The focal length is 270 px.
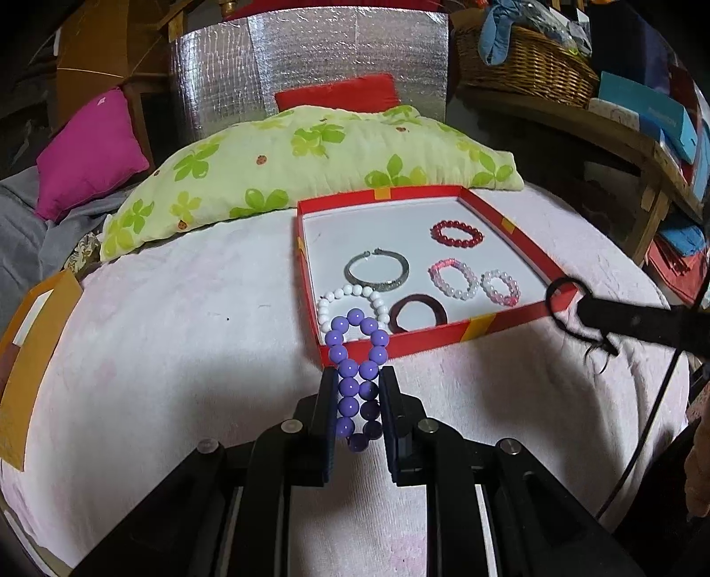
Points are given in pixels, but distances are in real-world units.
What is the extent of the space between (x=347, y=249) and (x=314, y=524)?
269 mm

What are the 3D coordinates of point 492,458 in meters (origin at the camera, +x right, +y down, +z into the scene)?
(0.041, 0.046, 0.064)

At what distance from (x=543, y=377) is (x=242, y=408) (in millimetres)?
240

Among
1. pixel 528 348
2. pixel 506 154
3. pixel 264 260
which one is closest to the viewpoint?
pixel 528 348

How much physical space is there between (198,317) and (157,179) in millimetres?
367

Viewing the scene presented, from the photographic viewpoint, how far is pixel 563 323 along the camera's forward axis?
21.8 cm

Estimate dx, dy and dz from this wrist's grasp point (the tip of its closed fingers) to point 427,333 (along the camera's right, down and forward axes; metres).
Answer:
(0.053, -0.014, 0.059)

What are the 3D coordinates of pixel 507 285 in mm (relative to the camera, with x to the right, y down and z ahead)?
(161, -21, 255)

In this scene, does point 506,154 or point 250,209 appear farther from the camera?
point 506,154

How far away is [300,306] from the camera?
25.6 cm

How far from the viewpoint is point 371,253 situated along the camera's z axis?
0.298m

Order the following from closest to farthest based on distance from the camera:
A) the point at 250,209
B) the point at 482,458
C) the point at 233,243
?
the point at 482,458 → the point at 233,243 → the point at 250,209

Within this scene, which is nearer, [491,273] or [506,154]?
[491,273]

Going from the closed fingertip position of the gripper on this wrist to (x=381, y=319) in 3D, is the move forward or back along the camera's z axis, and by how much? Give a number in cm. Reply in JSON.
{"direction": "forward", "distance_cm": 9.3}

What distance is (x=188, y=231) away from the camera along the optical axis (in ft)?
1.329

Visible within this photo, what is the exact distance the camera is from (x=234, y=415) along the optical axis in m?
0.175

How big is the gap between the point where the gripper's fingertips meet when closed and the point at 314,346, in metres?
0.097

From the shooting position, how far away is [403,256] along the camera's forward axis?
0.926 feet

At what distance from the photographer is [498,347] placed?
8.09 inches

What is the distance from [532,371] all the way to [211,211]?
480 millimetres

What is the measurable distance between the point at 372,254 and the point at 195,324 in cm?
20.3

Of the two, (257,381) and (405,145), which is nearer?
(257,381)

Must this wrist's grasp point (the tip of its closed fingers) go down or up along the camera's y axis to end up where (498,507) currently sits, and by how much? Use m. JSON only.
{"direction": "down", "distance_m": 0.018}

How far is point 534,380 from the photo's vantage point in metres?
0.179

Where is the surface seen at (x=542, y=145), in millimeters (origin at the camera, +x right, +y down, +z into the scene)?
(710, -602, 717)

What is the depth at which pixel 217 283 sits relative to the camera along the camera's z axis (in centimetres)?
28.7

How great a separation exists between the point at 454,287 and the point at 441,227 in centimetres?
11.2
